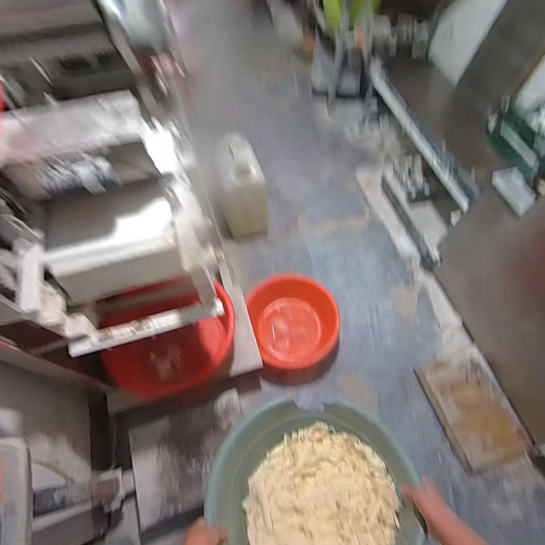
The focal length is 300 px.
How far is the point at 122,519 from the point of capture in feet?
3.521

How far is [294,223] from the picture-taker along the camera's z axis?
1.810 m

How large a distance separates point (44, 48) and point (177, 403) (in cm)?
123.8

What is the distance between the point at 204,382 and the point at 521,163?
1479mm

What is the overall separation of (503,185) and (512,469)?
3.854 feet

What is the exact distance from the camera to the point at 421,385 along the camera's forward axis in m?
1.325

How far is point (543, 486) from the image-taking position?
112.7 centimetres

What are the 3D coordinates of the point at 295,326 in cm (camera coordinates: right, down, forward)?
(11.9, 27.4, 148.5)

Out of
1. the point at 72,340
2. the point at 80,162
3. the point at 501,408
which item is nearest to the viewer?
the point at 80,162

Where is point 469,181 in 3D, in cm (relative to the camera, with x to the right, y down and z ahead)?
(93.7, -42.5, 142.6)

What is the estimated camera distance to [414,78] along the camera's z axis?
1.676 meters

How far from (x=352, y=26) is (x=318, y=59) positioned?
0.428 m

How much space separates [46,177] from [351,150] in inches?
86.53

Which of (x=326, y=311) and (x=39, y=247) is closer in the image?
(x=39, y=247)

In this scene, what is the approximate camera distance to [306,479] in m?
0.709

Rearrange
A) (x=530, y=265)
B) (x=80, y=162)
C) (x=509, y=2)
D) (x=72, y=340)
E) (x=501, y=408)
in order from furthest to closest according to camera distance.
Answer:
(x=509, y=2) → (x=501, y=408) → (x=530, y=265) → (x=72, y=340) → (x=80, y=162)

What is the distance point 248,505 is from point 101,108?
98.3cm

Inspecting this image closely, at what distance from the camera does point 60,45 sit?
99.4cm

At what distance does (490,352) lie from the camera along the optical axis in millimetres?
1346

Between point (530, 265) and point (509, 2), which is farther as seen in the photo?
point (509, 2)

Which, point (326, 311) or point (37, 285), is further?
point (326, 311)

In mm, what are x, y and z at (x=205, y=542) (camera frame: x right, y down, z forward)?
(-115, 465, 489)

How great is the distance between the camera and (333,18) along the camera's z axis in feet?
7.060
